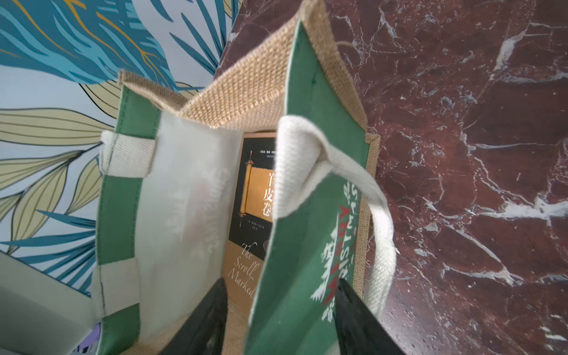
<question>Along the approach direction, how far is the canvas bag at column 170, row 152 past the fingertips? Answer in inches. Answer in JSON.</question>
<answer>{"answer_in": 4.3}</answer>
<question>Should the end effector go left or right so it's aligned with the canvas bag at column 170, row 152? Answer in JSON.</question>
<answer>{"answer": "left"}</answer>
